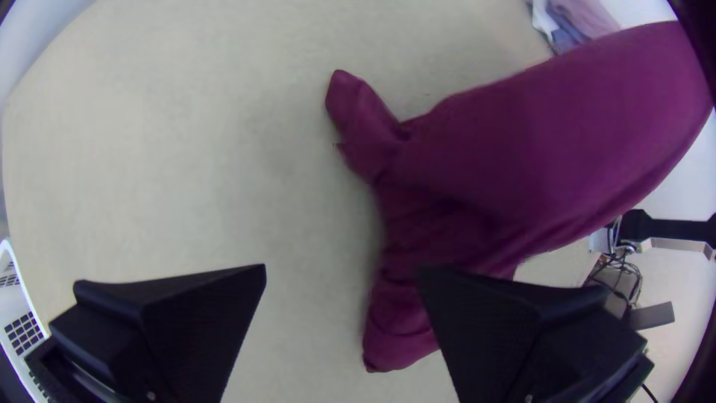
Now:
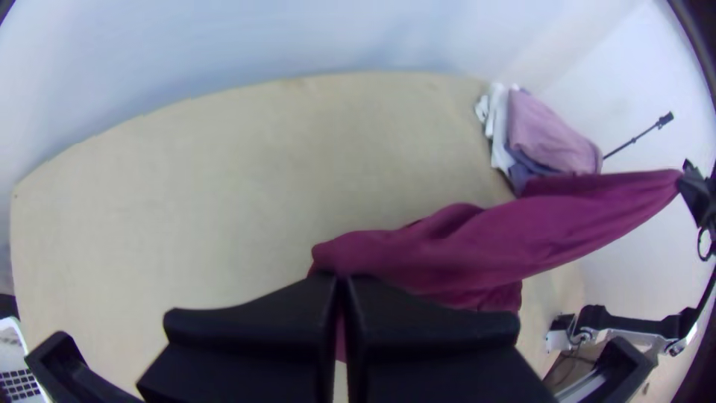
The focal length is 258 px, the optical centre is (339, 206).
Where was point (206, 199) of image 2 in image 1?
[211, 11]
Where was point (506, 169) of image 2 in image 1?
[549, 32]
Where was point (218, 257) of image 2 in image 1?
[220, 62]
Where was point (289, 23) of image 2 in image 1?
out of view
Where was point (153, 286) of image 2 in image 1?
[138, 114]
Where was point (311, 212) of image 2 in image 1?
[337, 14]
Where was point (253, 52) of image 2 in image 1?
out of view
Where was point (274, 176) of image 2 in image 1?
out of view
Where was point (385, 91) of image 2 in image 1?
out of view
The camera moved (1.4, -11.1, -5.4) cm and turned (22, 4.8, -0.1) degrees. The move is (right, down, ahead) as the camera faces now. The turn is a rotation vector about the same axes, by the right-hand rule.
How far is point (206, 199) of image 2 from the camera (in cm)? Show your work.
Same point in image 1: (211, 11)
Lens distortion: too large to triangulate
Depth ≈ 28.6 cm
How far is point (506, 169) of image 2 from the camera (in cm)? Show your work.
Same point in image 1: (549, 32)
Lens distortion: too large to triangulate
Depth ≈ 44.7 cm
